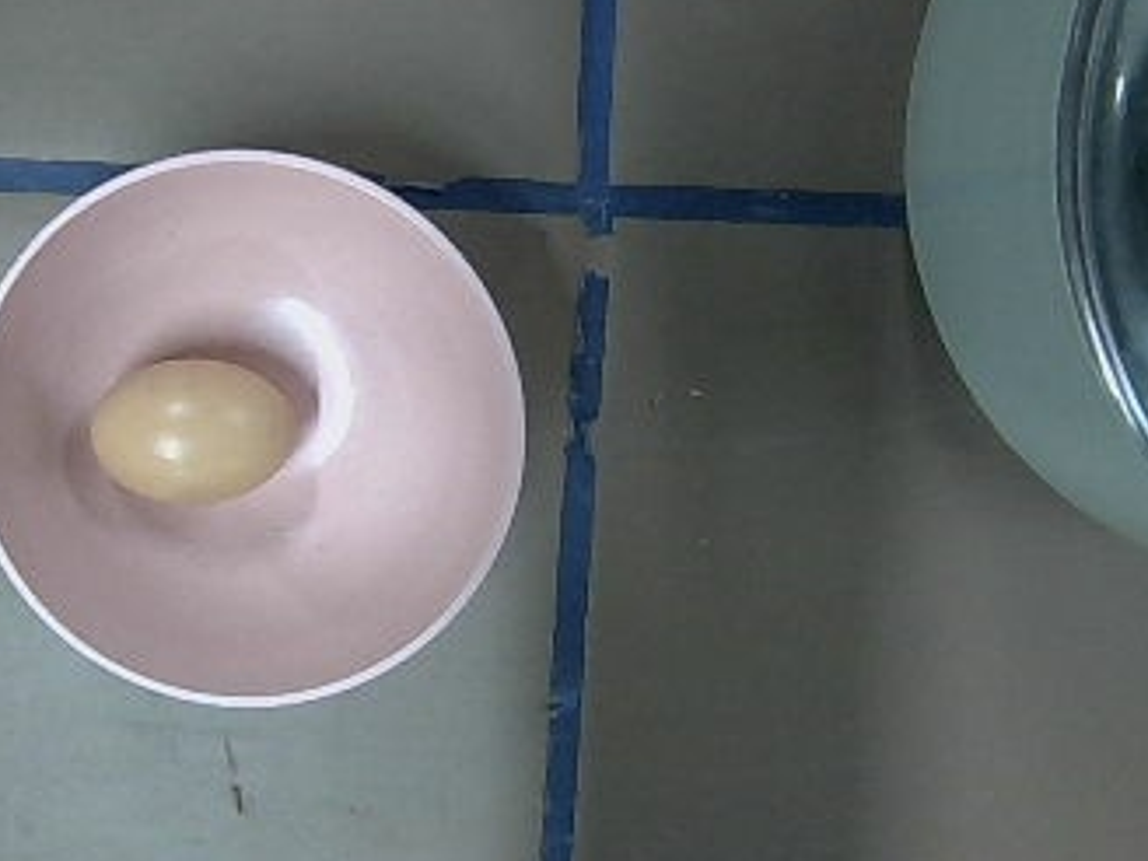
Taking depth into account, the egg seen at (194, 428) and the pink bowl seen at (281, 267) are two inches apart.
